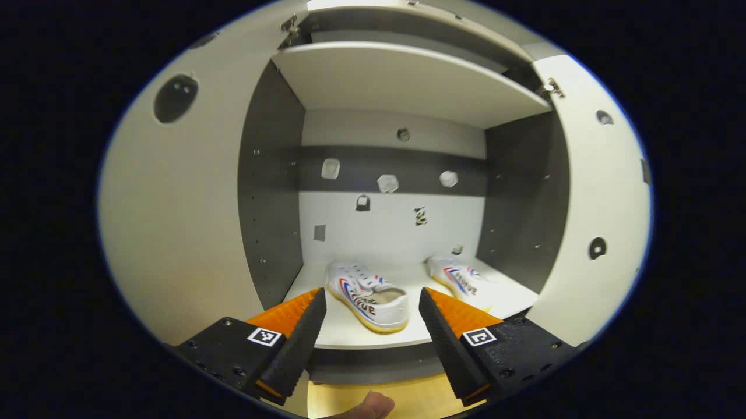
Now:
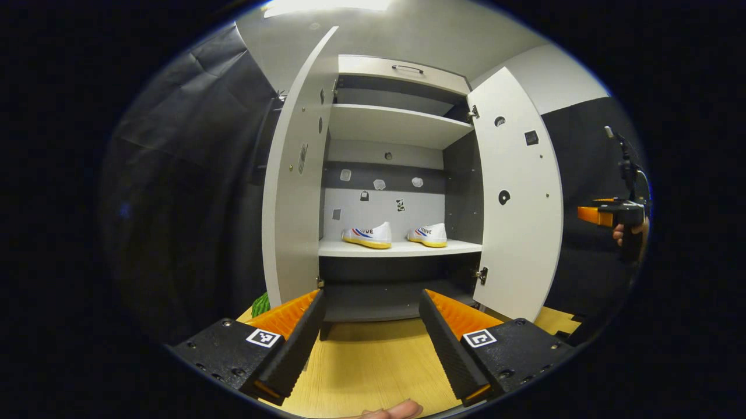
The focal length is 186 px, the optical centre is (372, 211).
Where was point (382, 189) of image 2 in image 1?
[392, 191]
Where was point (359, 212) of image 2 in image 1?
[355, 228]
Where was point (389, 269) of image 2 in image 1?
hidden
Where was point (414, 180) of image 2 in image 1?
[443, 176]
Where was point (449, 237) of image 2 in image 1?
[482, 262]
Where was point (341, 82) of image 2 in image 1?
[319, 23]
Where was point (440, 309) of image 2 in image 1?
on the gripper
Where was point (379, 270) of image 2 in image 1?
hidden
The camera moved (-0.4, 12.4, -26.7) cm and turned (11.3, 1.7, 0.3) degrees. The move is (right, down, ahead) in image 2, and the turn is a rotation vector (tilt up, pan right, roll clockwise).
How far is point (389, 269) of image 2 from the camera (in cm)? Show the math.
Match in image 1: hidden, so can't triangulate
Depth by eye ≈ 64.2 cm
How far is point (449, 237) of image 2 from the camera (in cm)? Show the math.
Match in image 1: (482, 262)
Lens distortion: too large to triangulate
Depth by eye ≈ 65.9 cm
